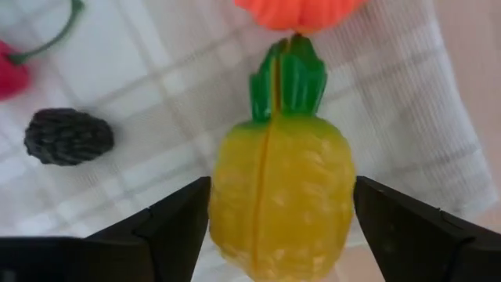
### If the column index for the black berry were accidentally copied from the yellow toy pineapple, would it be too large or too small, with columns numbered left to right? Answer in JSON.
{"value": "too large"}

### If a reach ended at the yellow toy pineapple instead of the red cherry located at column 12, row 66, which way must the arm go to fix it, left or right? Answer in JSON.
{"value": "left"}

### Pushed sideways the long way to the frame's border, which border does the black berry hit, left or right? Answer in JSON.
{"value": "right"}

